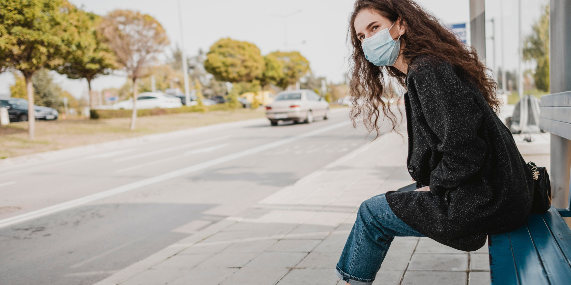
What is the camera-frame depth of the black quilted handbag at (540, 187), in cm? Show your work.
Edge pixels: (534, 162), (538, 213)
True span parallel to the image plane ≈ 22.9 cm
Span in pixels = √((538 − 534)² + (213 − 162)²) = 51 px
Focal length ≈ 440 px
Depth = focal length × true span / span in pixels = 440 × 22.9 / 51 = 197.6 cm
